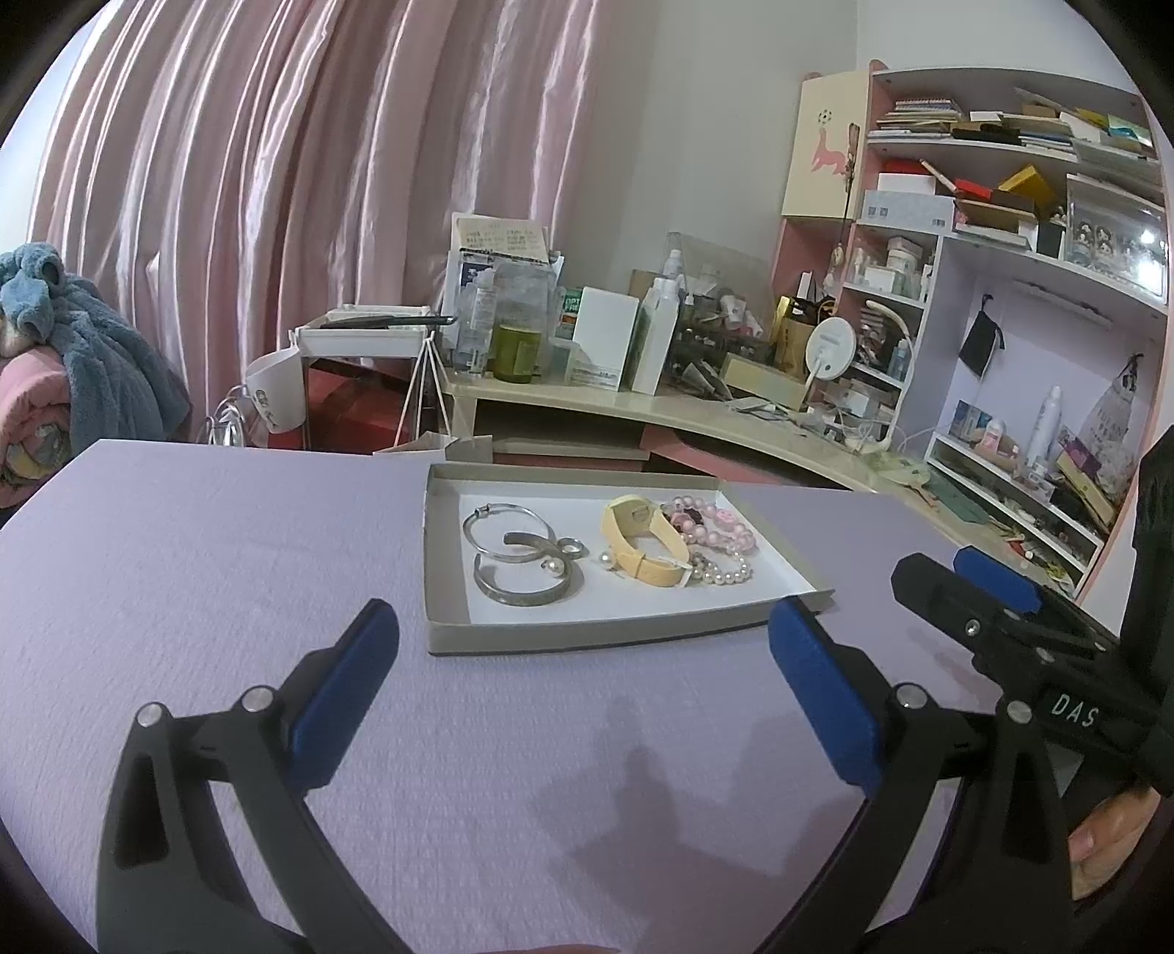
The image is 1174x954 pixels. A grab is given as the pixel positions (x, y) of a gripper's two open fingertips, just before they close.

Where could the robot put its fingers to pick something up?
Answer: [[459, 562], [585, 581]]

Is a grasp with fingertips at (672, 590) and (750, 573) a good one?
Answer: No

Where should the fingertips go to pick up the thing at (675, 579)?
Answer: [[614, 584], [699, 562]]

